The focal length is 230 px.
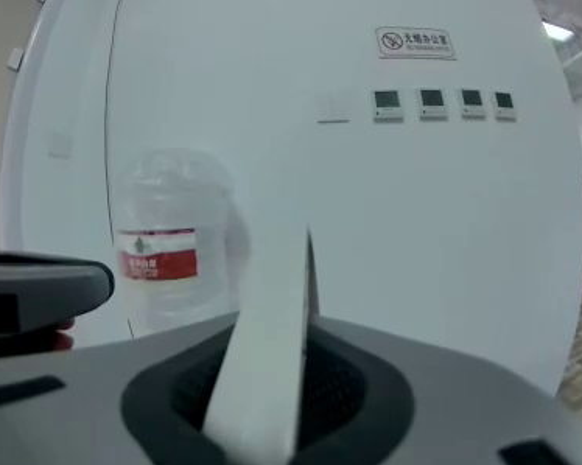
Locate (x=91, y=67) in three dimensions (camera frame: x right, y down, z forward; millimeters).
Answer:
(-874, -696, 652)

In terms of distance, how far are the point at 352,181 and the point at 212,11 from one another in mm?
775

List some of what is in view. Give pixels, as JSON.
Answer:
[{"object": "white handle", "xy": [265, 344]}]

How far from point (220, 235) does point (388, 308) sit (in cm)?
48.6

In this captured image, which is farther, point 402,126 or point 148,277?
point 402,126

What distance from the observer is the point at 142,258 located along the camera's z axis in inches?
16.11

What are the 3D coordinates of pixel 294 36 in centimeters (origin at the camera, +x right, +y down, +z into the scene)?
(2.4, -59.3, 56.6)

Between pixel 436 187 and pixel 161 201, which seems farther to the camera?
pixel 436 187

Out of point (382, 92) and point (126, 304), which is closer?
point (126, 304)

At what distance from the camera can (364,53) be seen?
0.55 meters

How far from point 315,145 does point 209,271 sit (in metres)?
0.42

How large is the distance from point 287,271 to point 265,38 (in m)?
0.78

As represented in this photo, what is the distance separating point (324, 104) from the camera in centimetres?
58.5

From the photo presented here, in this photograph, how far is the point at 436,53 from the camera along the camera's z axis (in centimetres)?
52.7

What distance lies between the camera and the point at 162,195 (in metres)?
0.40

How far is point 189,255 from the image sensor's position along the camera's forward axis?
17.48 inches

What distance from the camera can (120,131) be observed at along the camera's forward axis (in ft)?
2.16

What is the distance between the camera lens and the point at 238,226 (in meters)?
0.65
